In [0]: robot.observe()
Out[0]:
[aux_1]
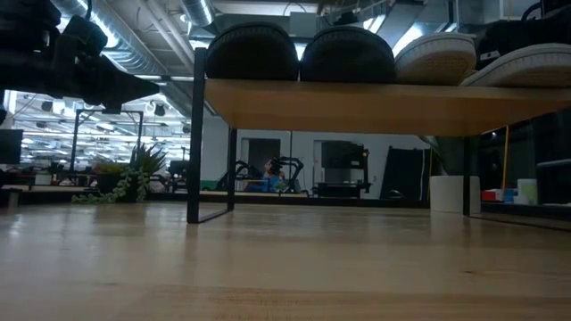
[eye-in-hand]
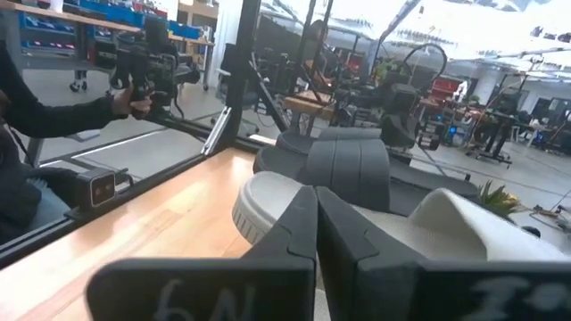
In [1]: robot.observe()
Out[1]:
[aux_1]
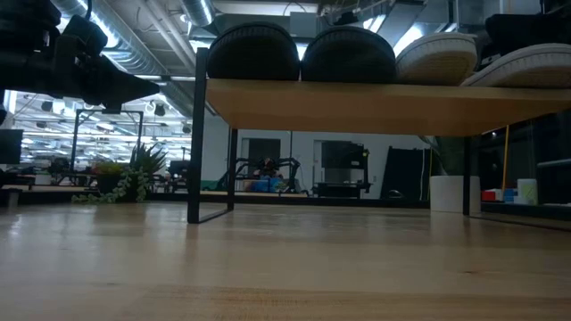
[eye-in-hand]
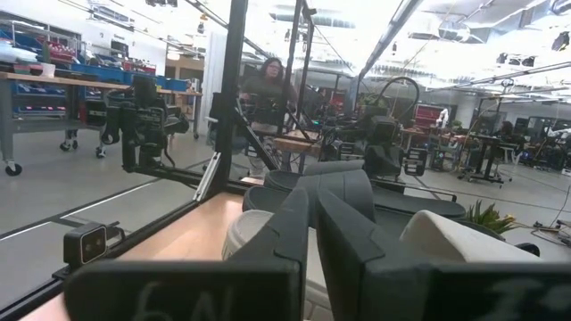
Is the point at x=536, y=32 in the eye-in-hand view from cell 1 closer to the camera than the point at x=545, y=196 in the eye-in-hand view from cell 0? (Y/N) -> N
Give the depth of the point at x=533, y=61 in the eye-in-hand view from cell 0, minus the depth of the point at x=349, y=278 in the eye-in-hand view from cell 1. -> 14.4 ft
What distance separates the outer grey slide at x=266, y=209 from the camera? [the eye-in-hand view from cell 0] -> 0.6 ft
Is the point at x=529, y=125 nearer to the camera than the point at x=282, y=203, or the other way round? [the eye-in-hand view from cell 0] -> The point at x=282, y=203
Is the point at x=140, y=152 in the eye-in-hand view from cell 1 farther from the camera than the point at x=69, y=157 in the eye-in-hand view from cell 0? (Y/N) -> N
